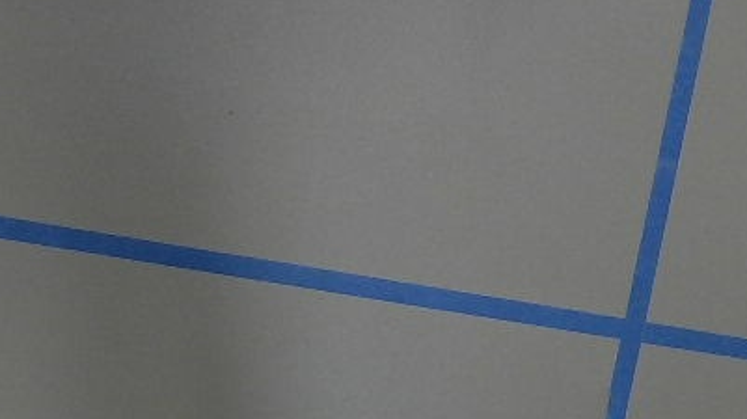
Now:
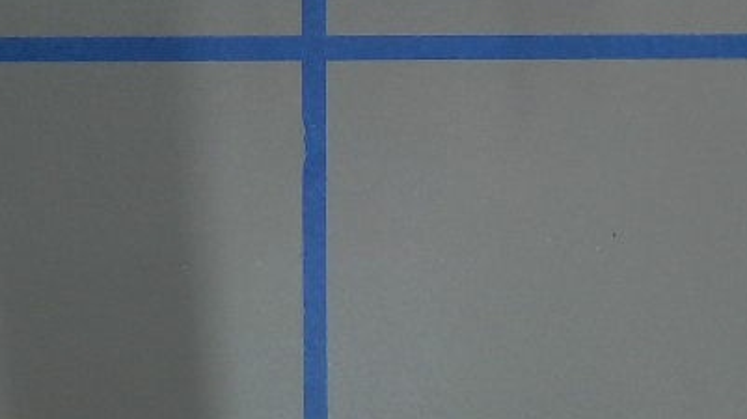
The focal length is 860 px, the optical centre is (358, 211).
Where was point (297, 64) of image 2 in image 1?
[616, 341]
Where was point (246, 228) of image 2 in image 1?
out of view
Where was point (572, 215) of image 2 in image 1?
out of view
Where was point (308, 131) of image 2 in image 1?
[613, 398]
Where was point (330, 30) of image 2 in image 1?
[650, 318]
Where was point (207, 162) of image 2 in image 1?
[523, 412]
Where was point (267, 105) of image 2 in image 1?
[584, 371]
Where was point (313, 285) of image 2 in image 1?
out of view
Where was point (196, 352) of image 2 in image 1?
out of view
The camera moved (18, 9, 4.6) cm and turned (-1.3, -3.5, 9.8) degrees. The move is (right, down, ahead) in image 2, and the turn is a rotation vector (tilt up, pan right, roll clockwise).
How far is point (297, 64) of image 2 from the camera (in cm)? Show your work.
Same point in image 1: (616, 341)
Lens distortion: small
With the camera's turn undone = (616, 341) rotated by (1.3, 3.5, -9.8) degrees = (691, 273)
Shift in x = 691 - 297 = 394 px
Pixels from centre = 691 - 358 = 333 px
Depth = (focal length * move right - pixels from centre * move ahead) / shift = (860 * 18 - 333 * 4.6) / 394 = (15480 - 1531.8) / 394 = 13948.2 / 394 = 35.4 cm
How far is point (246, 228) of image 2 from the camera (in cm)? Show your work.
Same point in image 1: out of view, so can't triangulate
Depth by eye ≈ 36.1 cm
